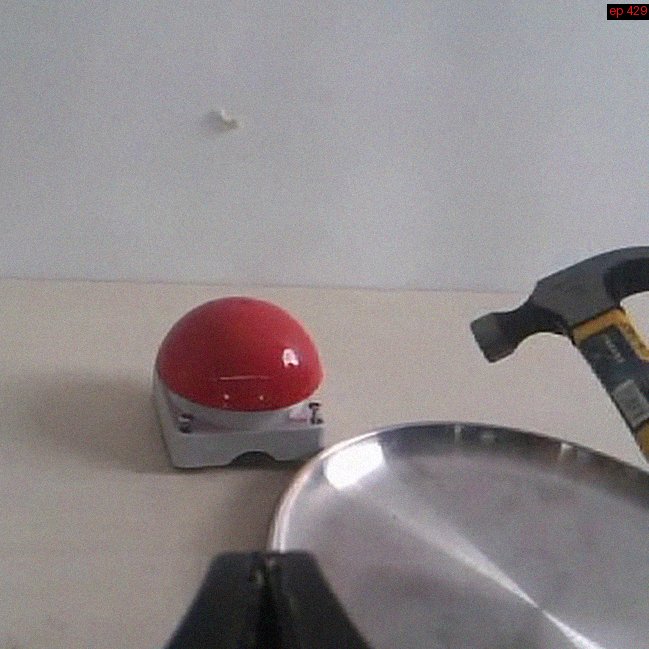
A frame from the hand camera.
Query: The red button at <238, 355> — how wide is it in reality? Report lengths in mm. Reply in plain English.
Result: The physical width of the red button at <238, 355> comes out to 94 millimetres.
